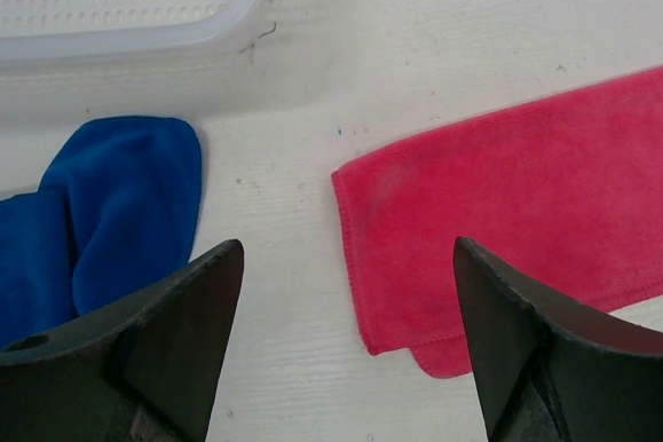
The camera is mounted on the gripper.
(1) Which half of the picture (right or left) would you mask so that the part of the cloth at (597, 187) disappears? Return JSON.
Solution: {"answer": "right"}
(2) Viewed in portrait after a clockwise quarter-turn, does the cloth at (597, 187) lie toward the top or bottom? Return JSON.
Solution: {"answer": "bottom"}
